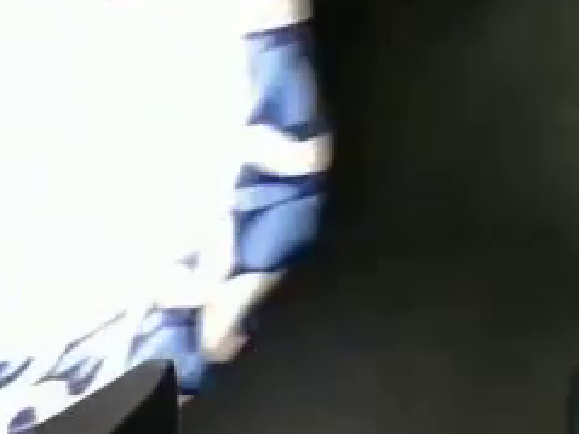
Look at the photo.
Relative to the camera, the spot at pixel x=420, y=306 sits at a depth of 0.19 m.
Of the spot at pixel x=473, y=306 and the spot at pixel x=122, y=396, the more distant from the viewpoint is the spot at pixel x=473, y=306.
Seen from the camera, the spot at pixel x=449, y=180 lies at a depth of 0.19 m.
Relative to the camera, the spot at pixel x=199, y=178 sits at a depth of 0.19 m.
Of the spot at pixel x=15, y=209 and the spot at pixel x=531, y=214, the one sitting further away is the spot at pixel x=15, y=209.
